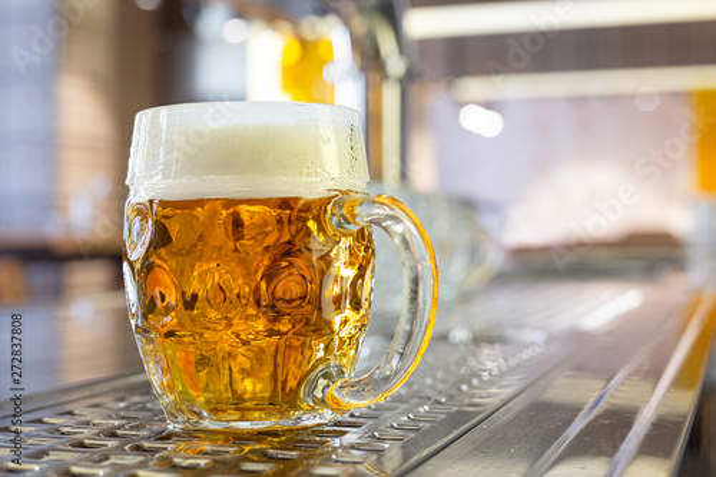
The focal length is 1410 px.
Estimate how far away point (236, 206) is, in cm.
58.2
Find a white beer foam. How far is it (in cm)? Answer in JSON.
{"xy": [247, 151], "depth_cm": 58.7}
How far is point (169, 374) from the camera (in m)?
0.59
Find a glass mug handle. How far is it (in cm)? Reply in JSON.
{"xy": [410, 312], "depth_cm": 57.5}
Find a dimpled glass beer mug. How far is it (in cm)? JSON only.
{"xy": [264, 265], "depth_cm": 58.0}
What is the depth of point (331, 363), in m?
0.60
